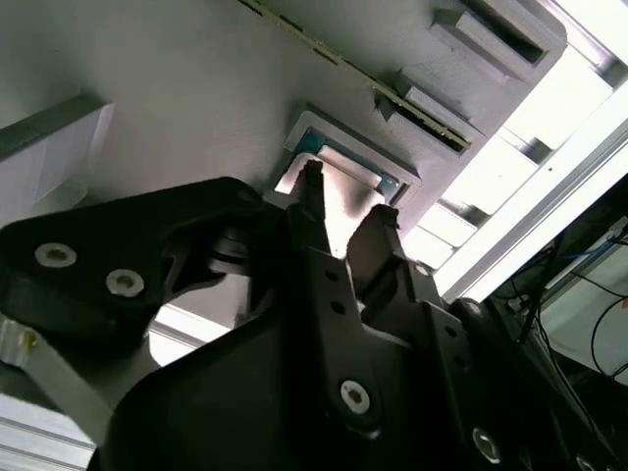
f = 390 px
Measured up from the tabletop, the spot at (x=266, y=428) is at 130 mm.
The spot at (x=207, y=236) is 77 mm above the tabletop.
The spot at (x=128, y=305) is 115 mm above the tabletop.
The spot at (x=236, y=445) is 133 mm above the tabletop.
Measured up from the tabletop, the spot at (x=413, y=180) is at 16 mm.
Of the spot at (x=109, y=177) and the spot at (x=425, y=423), the spot at (x=425, y=423) is higher.
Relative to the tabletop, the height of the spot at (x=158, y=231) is 92 mm.
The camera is 164 mm above the tabletop.
